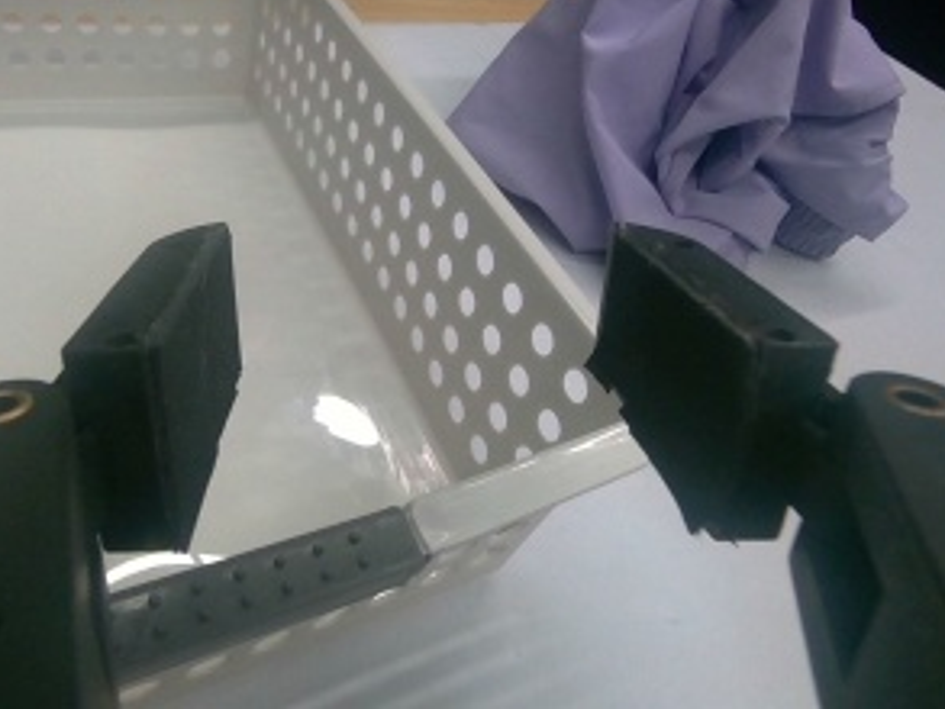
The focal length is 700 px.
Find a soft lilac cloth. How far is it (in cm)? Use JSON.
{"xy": [682, 107], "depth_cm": 31.6}
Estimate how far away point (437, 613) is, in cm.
19.6
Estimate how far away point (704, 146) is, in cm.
30.2
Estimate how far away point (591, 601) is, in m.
0.208
